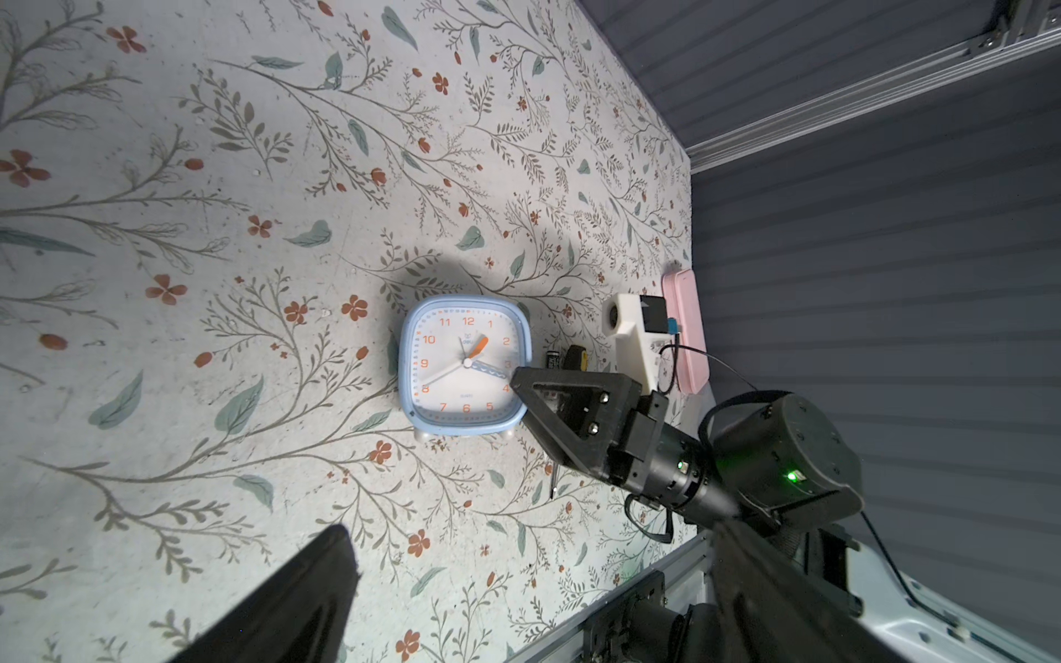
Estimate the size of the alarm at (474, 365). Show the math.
True size ~ 8.7 cm
Opposite edges: (399, 369), (529, 363)
Apparent size = sqrt((529 - 399)**2 + (369 - 363)**2) = 130 px
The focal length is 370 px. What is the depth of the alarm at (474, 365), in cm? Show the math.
Depth = focal length * true size / apparent size = 370 * 8.7 / 130 = 24.8 cm
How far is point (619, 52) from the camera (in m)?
0.584
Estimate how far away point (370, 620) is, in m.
0.243
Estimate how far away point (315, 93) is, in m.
0.240
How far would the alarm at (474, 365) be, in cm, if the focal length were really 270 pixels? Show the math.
Depth = focal length * true size / apparent size = 270 * 8.7 / 130 = 18.1 cm
